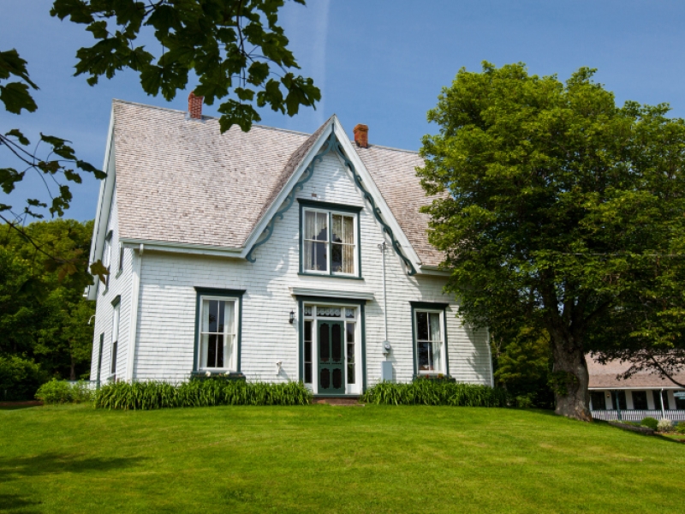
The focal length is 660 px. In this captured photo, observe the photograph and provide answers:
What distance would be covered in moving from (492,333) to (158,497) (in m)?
14.8

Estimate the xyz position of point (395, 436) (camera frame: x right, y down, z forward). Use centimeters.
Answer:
(98, 335, 1238)

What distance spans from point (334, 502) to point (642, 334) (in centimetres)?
1119

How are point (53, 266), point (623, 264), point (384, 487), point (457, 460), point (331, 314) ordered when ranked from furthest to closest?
1. point (331, 314)
2. point (623, 264)
3. point (457, 460)
4. point (384, 487)
5. point (53, 266)

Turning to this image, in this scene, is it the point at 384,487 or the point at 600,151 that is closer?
the point at 384,487

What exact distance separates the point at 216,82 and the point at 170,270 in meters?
13.2

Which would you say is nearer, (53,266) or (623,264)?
(53,266)

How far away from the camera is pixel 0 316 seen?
3556 centimetres

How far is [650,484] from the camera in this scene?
10055mm

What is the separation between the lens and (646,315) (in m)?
16.9

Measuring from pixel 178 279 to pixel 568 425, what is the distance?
10.5 metres

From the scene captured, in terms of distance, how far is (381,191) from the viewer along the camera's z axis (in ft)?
76.2

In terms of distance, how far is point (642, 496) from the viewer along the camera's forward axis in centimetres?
938

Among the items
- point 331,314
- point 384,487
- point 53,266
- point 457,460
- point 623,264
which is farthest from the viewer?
point 331,314

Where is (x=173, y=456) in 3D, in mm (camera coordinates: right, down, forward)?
(-2711, 3191, 10633)

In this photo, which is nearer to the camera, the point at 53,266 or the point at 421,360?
the point at 53,266

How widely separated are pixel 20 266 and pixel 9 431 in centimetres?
2517

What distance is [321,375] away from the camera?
18828mm

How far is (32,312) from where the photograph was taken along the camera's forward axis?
3684 centimetres

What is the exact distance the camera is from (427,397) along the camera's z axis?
1892 cm

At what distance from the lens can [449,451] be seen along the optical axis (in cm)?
1134

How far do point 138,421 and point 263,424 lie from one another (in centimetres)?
272

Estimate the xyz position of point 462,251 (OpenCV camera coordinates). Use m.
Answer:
(3.55, -0.16, 19.59)
